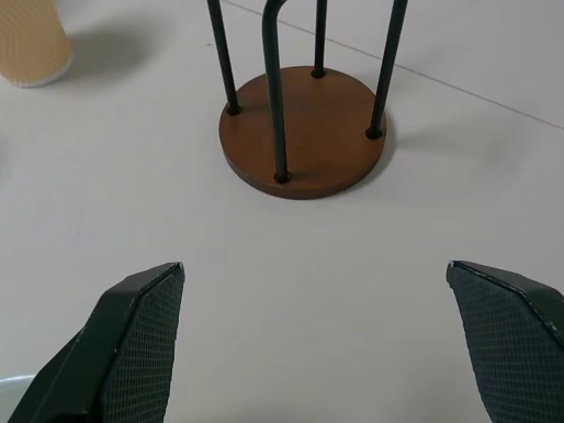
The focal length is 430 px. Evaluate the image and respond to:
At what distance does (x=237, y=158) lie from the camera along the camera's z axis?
263mm

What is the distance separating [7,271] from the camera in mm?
236

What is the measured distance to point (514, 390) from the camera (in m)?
0.077

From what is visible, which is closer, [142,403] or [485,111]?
[142,403]

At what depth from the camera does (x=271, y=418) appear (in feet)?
0.626

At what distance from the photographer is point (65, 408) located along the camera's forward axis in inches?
2.19

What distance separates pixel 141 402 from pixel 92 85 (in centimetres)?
29.7

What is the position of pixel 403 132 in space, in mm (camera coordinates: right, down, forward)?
(77, -50, 280)

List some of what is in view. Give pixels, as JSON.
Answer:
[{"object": "holder", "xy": [302, 132]}]

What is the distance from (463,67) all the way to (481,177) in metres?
0.093

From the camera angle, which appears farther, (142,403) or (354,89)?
(354,89)

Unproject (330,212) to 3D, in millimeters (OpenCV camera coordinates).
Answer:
(28, 1, 252)

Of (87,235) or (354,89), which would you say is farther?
(354,89)

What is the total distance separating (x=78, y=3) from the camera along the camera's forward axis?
36.3 cm

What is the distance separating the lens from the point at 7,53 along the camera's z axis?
28.6cm

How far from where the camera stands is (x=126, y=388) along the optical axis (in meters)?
0.065

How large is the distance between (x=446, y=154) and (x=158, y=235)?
7.07 inches
